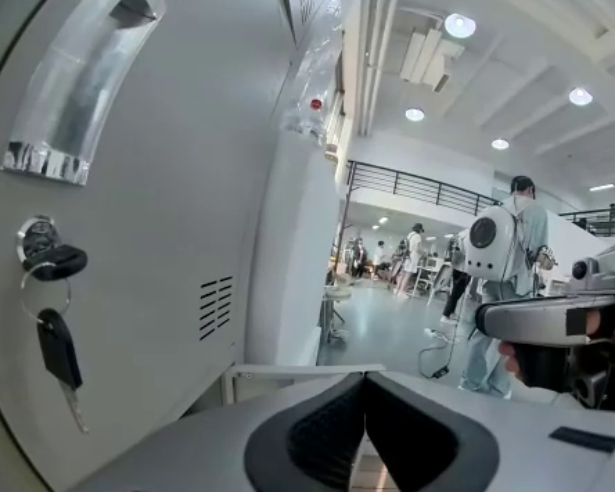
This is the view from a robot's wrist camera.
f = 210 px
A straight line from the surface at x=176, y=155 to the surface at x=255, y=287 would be 24 cm long.
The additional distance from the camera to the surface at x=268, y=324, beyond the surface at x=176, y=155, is 21 cm.
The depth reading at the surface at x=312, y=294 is 56 cm.
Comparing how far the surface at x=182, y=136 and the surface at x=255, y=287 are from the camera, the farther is the surface at x=255, y=287.
